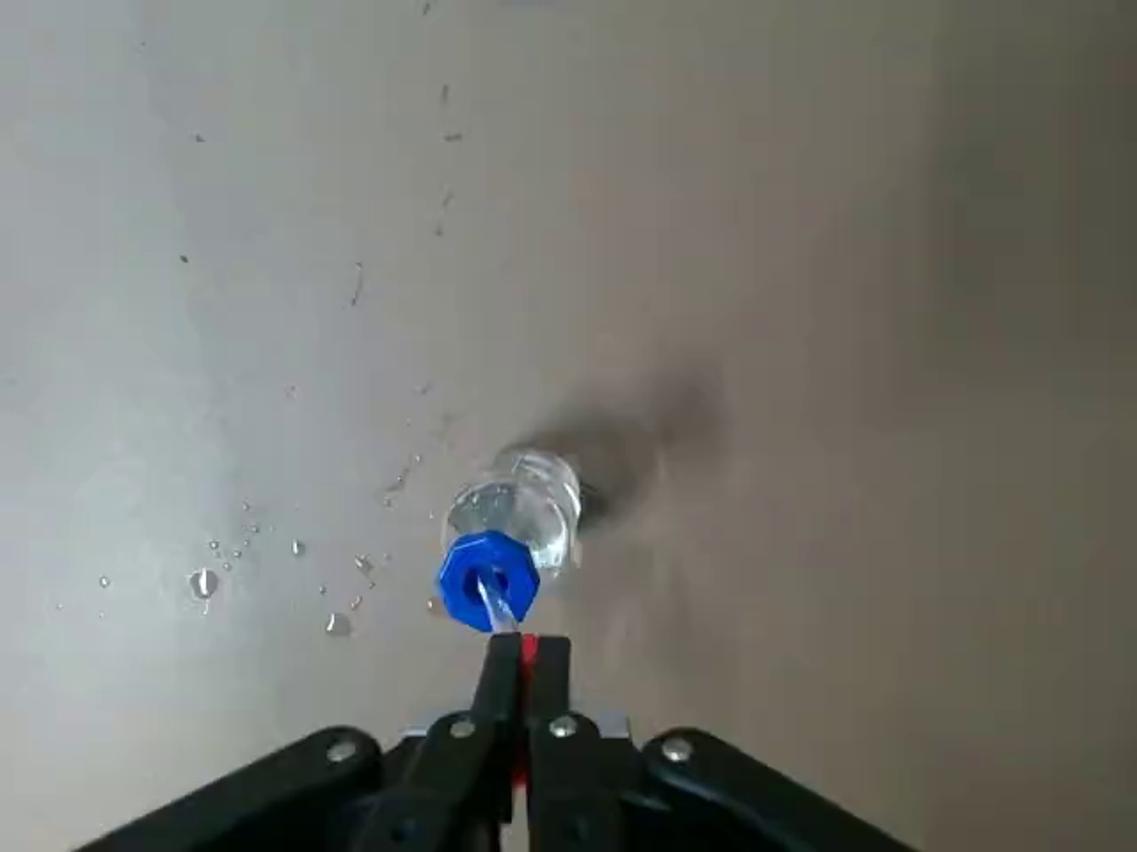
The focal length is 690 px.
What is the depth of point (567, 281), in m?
0.325
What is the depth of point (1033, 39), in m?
0.295
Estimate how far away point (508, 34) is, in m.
0.304
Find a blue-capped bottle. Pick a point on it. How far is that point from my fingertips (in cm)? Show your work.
Where the fingertips would meet: at (533, 669), depth ≈ 15.6 cm
Blue-capped bottle: at (510, 522), depth ≈ 26.1 cm
Forward = object depth - fingertip depth = 26.1 - 15.6 = 10.5 cm
Right of the fingertips ≈ -1.4 cm
Down from the fingertips ≈ -1.9 cm
Distance = sqrt(forward^2 + right^2 + down^2) = sqrt(10.5^2 + (-1.4)^2 + (-1.9)^2) = 10.8 cm
